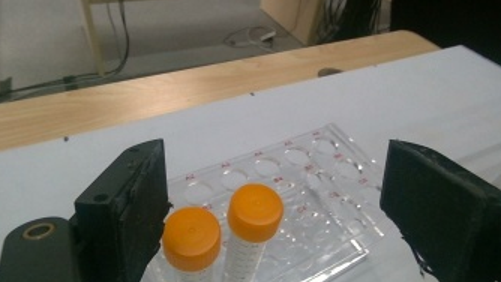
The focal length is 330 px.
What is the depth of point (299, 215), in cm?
18.5
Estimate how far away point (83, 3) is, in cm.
131.5
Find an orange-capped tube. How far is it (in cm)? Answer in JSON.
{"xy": [191, 236], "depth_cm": 11.2}
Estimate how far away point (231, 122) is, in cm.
34.2
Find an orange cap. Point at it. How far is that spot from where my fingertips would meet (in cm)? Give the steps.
Where the fingertips would meet: pixel (270, 162), depth ≈ 11.2 cm
Orange cap: pixel (255, 209), depth ≈ 12.2 cm
Forward = object depth − fingertip depth = 12.2 − 11.2 = 1.0 cm
Right of the fingertips ≈ -0.4 cm
Down from the fingertips ≈ 1.8 cm
Total distance = √(forward² + right² + down²) = √(1.0² + (-0.4)² + 1.8²) = 2.1 cm
